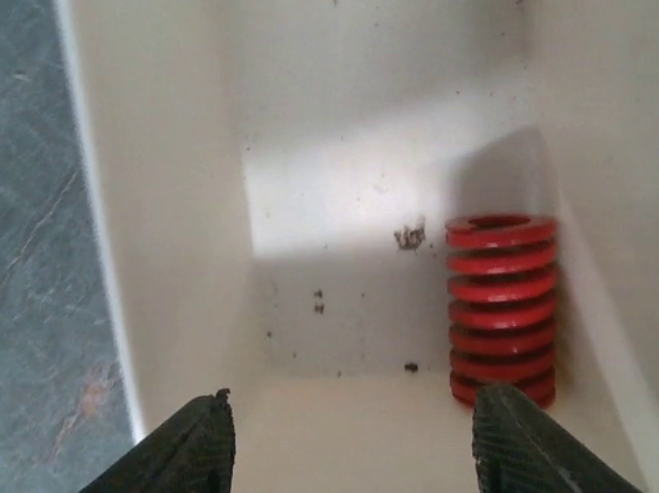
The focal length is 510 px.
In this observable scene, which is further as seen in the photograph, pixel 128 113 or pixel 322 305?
pixel 322 305

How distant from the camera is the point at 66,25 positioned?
96 mm

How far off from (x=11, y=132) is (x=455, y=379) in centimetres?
17.1

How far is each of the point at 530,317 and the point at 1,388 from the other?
0.195 m

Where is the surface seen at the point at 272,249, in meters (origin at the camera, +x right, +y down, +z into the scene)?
(-0.019, 0.001, 0.170)

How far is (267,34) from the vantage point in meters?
0.162

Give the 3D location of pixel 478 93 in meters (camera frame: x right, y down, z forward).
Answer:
(0.045, -0.046, 0.155)

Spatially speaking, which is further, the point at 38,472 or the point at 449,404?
the point at 38,472

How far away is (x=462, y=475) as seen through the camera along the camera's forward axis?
4.96 inches

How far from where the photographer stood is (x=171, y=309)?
0.122 meters

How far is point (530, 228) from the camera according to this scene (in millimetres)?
133

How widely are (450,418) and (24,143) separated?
169mm

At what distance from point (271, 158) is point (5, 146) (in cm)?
9.8

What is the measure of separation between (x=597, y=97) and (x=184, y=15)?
0.340ft

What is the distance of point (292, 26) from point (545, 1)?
0.242 feet

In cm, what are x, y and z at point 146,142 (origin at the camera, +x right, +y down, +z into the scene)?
(-4.1, -2.3, 11.6)

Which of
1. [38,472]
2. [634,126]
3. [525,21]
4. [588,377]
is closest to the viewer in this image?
[634,126]

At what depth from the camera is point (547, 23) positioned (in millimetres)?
141

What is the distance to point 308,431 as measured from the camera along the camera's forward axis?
14.9cm

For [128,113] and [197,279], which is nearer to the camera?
[128,113]

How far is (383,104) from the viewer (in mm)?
159

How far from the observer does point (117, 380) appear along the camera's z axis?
0.633 feet

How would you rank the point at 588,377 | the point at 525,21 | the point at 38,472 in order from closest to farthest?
1. the point at 588,377
2. the point at 525,21
3. the point at 38,472
